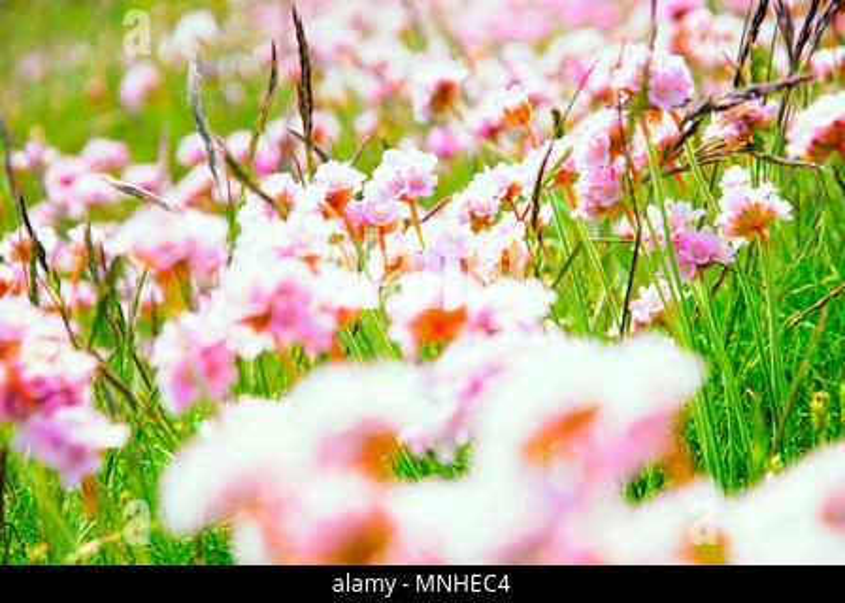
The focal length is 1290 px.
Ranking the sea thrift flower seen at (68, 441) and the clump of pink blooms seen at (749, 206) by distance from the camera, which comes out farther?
clump of pink blooms

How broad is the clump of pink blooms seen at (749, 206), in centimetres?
2

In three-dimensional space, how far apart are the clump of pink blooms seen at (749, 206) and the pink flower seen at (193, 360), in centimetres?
17

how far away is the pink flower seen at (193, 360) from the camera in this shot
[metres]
0.28

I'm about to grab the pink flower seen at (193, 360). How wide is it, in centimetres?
2

